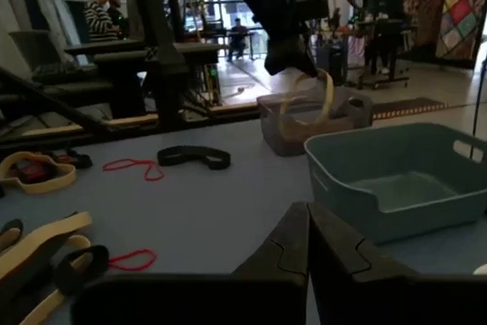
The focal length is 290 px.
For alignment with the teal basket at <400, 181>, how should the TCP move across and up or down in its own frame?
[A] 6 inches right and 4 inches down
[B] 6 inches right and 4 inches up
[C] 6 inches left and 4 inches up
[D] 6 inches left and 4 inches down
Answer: [A]
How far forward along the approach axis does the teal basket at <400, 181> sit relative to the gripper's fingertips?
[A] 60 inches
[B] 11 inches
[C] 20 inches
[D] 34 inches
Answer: [B]
